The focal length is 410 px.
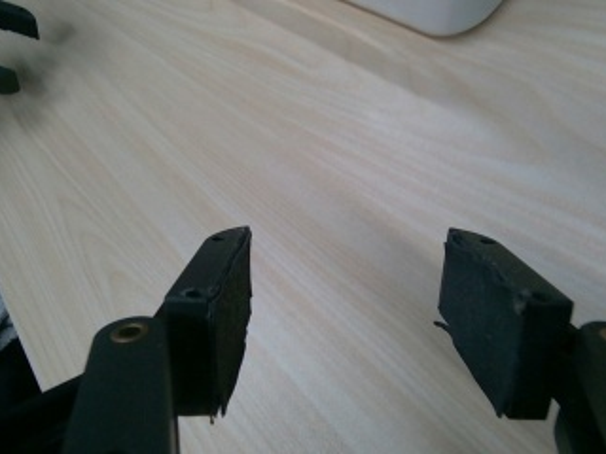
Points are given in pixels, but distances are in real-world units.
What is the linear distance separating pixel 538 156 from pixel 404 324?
84 mm

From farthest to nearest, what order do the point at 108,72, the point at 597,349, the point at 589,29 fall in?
the point at 108,72
the point at 589,29
the point at 597,349

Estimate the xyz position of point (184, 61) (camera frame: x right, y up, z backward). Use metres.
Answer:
(-0.079, 0.111, -0.276)

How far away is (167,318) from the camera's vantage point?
0.07 m

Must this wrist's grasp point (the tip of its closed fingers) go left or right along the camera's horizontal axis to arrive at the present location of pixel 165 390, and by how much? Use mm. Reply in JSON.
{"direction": "left", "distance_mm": 28}

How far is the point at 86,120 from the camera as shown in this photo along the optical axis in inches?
11.86

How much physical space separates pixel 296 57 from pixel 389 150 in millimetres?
88

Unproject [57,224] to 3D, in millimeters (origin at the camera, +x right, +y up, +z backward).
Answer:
(-161, 2, -271)

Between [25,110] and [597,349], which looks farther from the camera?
[25,110]

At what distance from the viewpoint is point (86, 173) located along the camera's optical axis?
10.94 inches

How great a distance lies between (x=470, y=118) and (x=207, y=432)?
0.578ft

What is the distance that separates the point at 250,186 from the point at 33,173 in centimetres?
19.7

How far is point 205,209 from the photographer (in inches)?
8.74

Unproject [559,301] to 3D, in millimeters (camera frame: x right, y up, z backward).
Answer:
(42, -12, -67)

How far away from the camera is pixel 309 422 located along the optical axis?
6.28 inches

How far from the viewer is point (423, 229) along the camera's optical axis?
0.552 feet

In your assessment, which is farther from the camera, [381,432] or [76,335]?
[76,335]

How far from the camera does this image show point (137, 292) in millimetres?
221

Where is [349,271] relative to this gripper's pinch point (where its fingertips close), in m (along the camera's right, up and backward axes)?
(0.010, -0.012, -0.063)

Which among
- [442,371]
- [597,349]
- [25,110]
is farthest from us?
[25,110]

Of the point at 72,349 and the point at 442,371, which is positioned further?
the point at 72,349

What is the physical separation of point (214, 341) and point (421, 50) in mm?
183

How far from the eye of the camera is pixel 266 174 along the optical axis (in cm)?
21.3

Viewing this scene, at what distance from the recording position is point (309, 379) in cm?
16.6

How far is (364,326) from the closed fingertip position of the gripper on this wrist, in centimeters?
6.3

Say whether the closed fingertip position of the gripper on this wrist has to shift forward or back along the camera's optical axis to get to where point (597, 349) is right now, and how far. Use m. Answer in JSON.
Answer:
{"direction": "back", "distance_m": 0.050}

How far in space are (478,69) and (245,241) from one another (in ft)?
0.49
